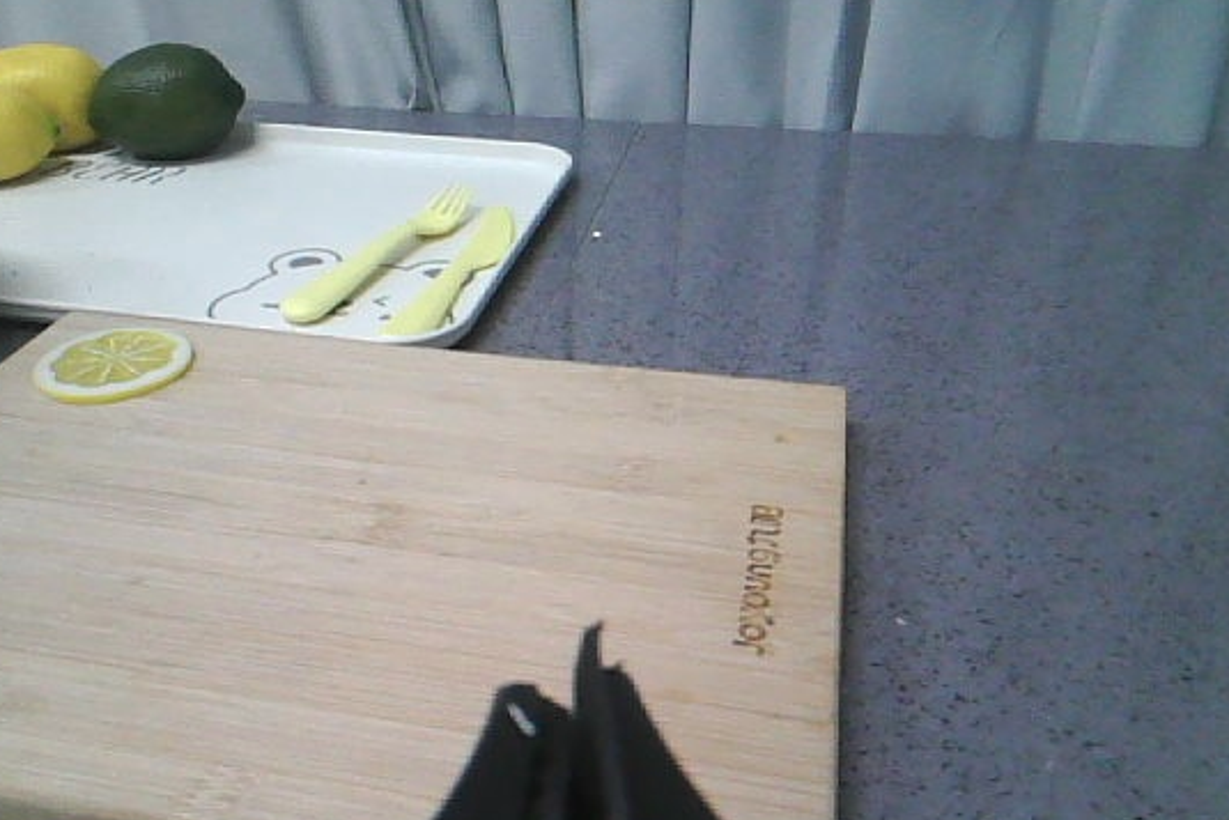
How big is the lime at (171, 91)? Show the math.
Real size ≈ 7.3 cm
Endpoints: (138, 157), (194, 46)
Apparent size = √((194 − 138)² + (157 − 46)²) = 124 px
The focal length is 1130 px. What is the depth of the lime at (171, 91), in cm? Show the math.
Depth = focal length × real size ÷ apparent size = 1130 × 7.3 ÷ 124 = 66.5 cm
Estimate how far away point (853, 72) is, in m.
0.724
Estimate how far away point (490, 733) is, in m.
0.100
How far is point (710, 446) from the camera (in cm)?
39.5
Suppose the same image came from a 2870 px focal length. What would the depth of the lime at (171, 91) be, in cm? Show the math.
Depth = focal length × real size ÷ apparent size = 2870 × 7.3 ÷ 124 = 169.0 cm
